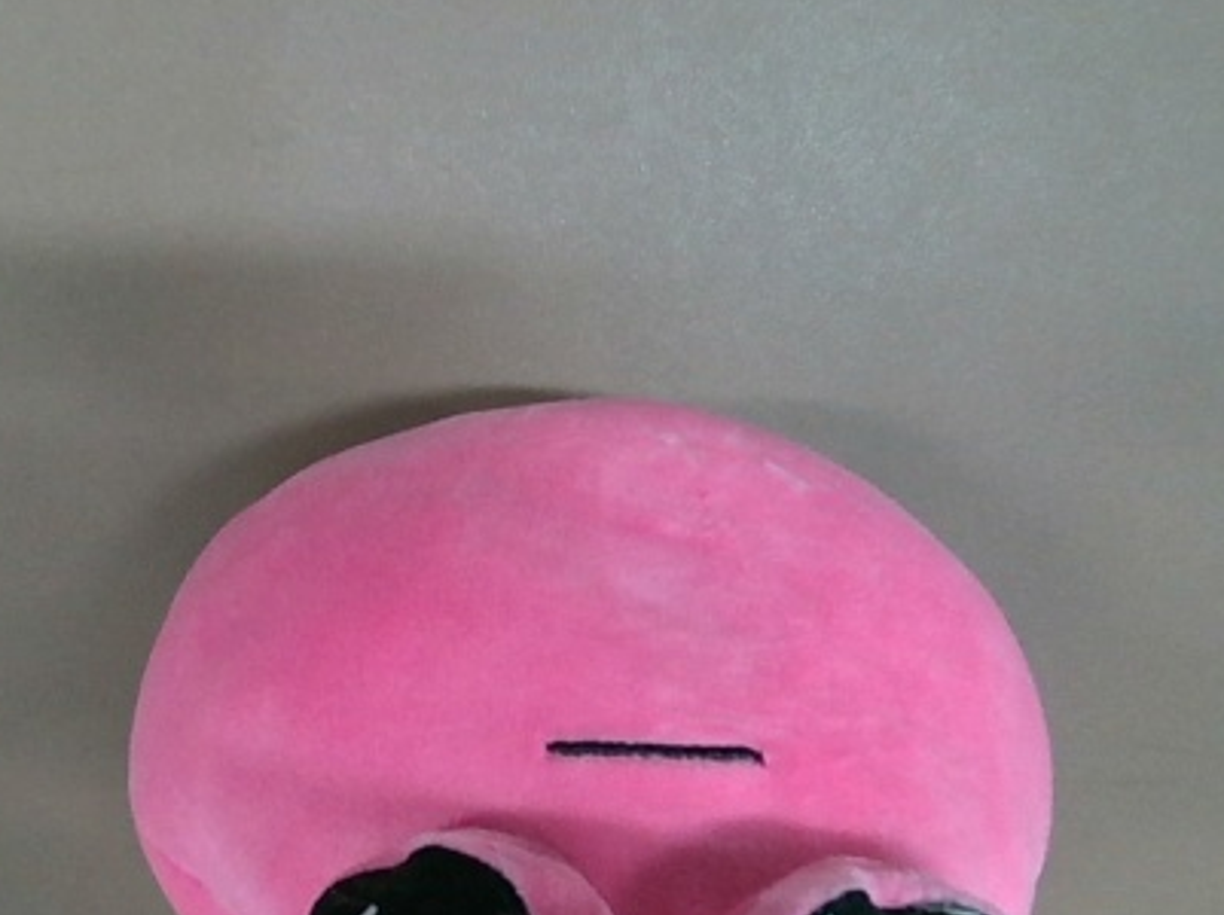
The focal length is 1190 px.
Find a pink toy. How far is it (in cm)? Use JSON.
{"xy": [557, 703], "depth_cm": 19.0}
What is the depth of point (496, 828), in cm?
18.5
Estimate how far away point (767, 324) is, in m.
0.277
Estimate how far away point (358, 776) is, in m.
0.195
